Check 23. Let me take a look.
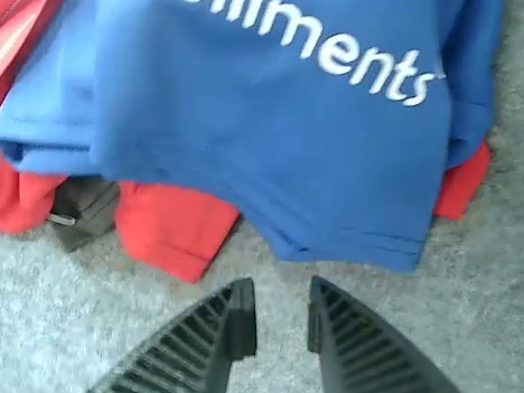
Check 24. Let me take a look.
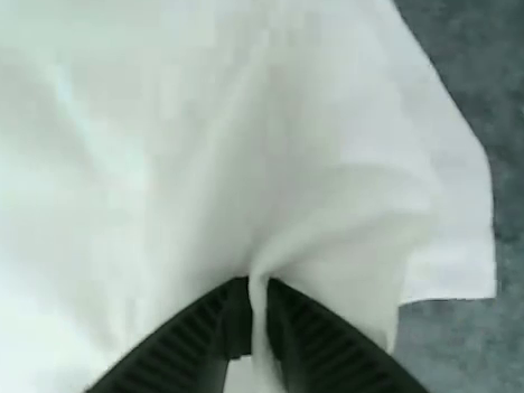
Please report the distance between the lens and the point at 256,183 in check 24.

Depth: 12.4 cm.

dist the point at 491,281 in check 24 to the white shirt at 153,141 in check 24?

About 9.7 cm, straight-line.

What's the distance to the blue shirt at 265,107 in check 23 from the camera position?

Around 19.7 cm.

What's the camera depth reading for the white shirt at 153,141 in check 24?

Looks like 12.3 cm.

